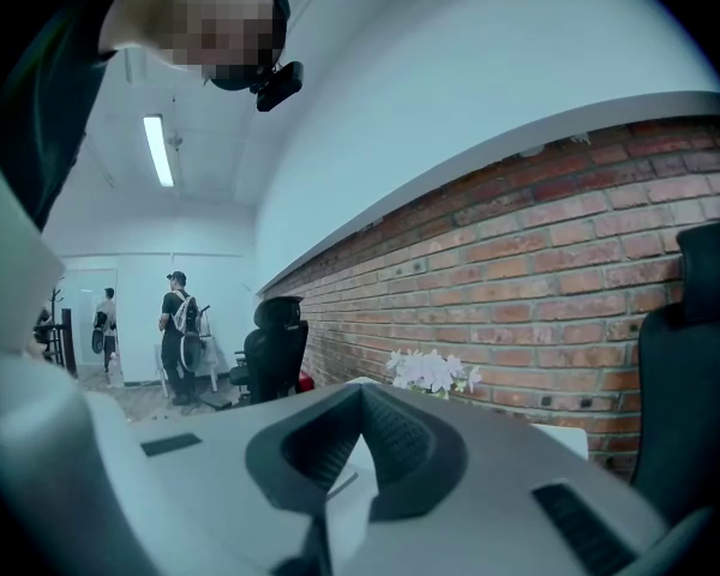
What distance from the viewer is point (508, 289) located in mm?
402

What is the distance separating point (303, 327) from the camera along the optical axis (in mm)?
1055

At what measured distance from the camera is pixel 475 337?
46.7 cm

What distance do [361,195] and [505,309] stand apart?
61.2 cm

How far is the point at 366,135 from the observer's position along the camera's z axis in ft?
2.070

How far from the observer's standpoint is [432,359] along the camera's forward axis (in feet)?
1.423

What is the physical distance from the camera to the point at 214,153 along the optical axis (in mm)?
1735

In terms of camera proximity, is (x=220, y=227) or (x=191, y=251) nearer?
(x=191, y=251)

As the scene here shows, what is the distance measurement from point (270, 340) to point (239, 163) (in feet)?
9.099

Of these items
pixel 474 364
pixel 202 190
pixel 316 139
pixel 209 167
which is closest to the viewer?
pixel 474 364

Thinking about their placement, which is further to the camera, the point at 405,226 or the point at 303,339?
the point at 303,339

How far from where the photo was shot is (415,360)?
450 millimetres

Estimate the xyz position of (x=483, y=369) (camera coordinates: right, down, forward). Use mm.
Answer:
(358, 233, 442)

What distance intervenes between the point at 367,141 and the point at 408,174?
31.8 cm

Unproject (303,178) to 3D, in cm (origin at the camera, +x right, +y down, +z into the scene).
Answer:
(-40.7, -79.5, 116.5)

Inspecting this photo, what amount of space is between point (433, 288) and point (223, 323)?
3254 millimetres

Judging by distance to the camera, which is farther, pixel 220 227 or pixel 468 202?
pixel 220 227

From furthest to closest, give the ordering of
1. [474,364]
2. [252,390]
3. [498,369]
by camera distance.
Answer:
[252,390]
[474,364]
[498,369]

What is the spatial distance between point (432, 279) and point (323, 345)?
88.3 centimetres

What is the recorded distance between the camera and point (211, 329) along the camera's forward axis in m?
2.434

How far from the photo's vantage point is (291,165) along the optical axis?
4.679 feet

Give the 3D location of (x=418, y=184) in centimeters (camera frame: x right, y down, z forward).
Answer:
(17.6, -31.4, 49.5)

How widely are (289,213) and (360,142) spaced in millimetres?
892
